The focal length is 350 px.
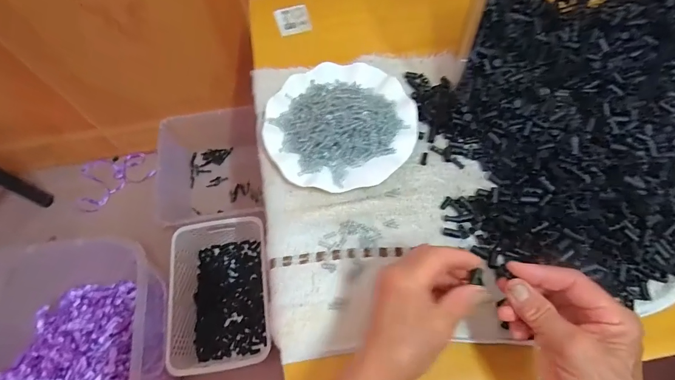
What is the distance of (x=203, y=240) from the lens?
0.842m

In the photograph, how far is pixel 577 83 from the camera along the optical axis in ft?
1.442

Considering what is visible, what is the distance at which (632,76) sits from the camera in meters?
0.412

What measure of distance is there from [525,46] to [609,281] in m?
0.288

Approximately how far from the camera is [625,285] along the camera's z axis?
35.0 cm

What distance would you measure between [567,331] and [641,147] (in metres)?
0.243

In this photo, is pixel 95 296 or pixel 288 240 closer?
pixel 288 240

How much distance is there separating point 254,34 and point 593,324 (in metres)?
0.534

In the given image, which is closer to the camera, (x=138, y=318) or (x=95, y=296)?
(x=138, y=318)

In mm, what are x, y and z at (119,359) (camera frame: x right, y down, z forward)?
(-439, 342, 710)

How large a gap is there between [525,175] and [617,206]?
8.9cm

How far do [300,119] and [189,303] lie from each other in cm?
57.7

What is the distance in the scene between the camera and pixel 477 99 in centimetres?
41.7

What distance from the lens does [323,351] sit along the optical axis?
0.343 meters

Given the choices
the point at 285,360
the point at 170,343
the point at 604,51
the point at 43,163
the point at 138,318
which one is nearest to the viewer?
the point at 285,360

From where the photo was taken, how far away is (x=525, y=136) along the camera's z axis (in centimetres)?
40.7

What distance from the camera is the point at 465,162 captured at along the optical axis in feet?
1.394

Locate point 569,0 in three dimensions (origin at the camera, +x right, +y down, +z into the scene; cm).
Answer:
(30.2, -24.8, 46.0)

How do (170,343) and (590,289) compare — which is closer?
(590,289)

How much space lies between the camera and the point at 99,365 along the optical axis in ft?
2.288

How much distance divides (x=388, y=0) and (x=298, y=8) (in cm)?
13.8

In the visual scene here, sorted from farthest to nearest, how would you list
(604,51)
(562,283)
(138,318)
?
(138,318) > (604,51) > (562,283)

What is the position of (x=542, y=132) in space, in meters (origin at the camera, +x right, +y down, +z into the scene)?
(0.233, -0.065, 0.402)
